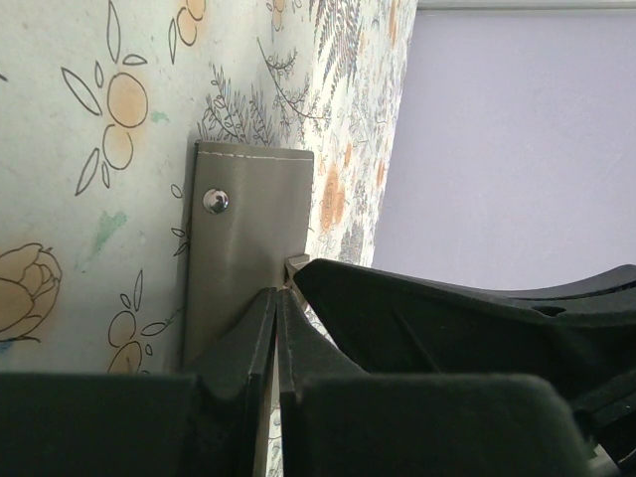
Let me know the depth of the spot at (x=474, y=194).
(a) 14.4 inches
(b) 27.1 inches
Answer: b
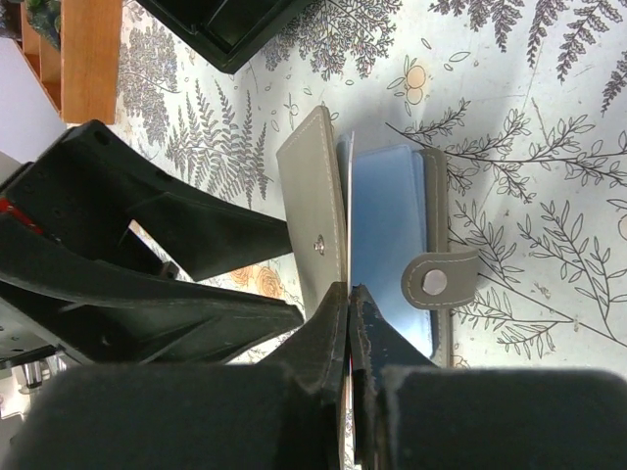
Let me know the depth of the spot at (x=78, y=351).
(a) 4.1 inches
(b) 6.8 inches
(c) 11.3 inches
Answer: b
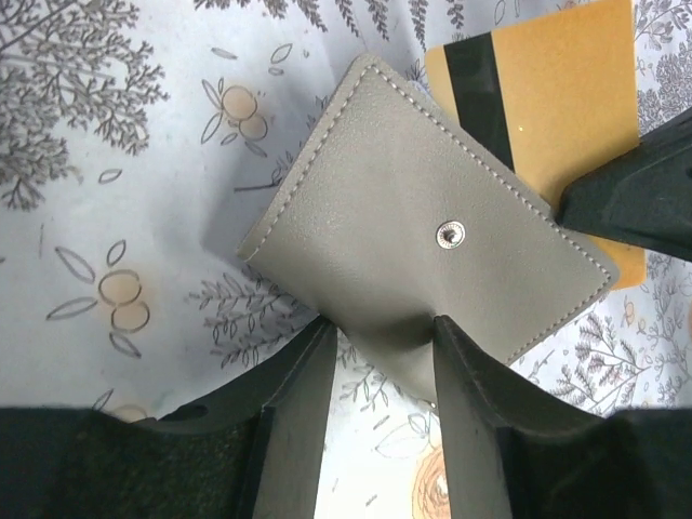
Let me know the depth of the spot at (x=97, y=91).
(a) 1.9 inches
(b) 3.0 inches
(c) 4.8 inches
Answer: c
